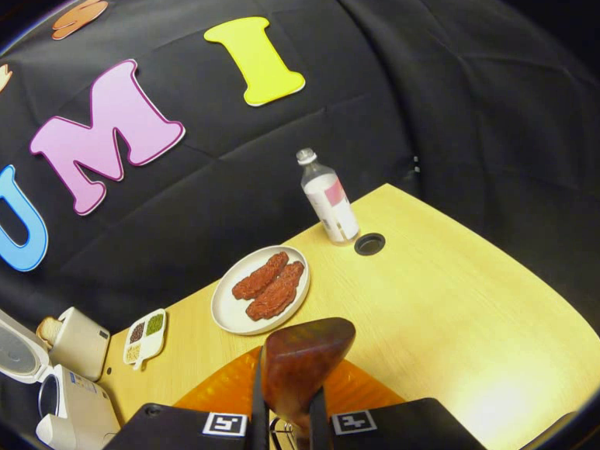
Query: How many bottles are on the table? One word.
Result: One
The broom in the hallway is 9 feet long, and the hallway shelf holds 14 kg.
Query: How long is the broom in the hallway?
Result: The broom in the hallway is 9 feet long.
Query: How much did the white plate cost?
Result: Can't tell from the photo
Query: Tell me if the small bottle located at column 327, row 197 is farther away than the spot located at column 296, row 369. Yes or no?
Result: Yes.
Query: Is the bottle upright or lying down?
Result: Standing upright
